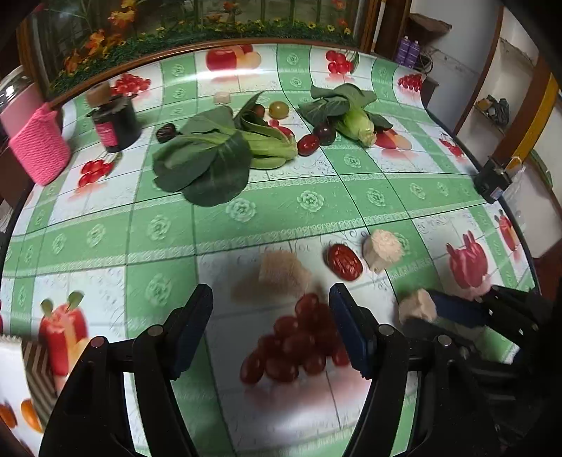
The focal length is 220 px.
(1) How far is the green fruit at (278, 110) to the tan chunk at (283, 272), in inches? Round it. Return JSON.
Solution: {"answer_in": 8}
(2) Is the green fruit at (278, 110) nearer than 13in to the camera or not? Return JSON.
Solution: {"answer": true}
(3) Order pixel (233, 308) and the dark jar at (116, 123) by distance to the camera: which is closest? Return JSON.
Solution: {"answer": "pixel (233, 308)"}
(4) If I'm looking through this camera, how far away is pixel (273, 75), in inches? Round it. Return JSON.
Solution: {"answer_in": 12}
(5) Which would the camera see as farther away: pixel (122, 308) or pixel (293, 53)? Return JSON.
Solution: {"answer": "pixel (293, 53)"}
